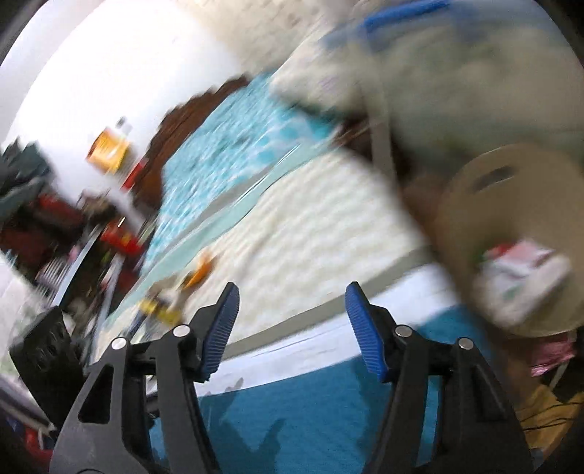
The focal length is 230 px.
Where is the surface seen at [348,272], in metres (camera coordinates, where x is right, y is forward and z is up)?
(0.054, 0.209, -0.036)

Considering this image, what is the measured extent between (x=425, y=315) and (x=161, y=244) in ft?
2.930

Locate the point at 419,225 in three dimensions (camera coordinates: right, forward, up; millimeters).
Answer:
(124, 196, 9)

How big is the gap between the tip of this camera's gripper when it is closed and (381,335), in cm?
6.5

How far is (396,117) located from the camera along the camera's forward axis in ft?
1.104

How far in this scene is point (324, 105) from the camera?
423mm

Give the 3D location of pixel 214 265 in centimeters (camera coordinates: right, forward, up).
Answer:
(-14.3, 39.6, -5.7)

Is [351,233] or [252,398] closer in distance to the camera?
[252,398]

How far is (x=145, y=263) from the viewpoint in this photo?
771 mm

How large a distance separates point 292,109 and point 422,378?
28.68 inches

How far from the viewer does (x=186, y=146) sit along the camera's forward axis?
179.3cm

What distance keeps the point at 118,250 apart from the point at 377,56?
90.55 inches

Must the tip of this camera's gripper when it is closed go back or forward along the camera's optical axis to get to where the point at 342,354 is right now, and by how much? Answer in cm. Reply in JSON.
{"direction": "forward", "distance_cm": 3.0}

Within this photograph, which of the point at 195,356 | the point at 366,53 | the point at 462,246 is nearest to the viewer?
the point at 195,356

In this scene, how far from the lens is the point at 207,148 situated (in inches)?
61.35

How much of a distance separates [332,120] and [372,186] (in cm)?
37.8

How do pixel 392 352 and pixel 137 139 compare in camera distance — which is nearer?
pixel 392 352

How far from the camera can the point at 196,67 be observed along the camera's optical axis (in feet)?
5.384

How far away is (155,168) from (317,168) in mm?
2134

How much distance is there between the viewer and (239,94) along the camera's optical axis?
1.787m

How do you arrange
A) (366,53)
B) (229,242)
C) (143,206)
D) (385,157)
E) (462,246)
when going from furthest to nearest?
(143,206), (229,242), (385,157), (366,53), (462,246)

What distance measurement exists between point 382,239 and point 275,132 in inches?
20.84

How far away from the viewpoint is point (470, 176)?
0.617 ft

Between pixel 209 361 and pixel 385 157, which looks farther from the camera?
pixel 385 157

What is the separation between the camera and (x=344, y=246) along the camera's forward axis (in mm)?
235

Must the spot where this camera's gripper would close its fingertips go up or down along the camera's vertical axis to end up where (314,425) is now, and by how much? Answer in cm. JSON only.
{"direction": "down", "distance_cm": 11.3}

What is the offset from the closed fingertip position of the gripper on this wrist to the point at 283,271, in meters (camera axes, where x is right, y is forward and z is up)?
(-0.011, 0.140, -0.008)
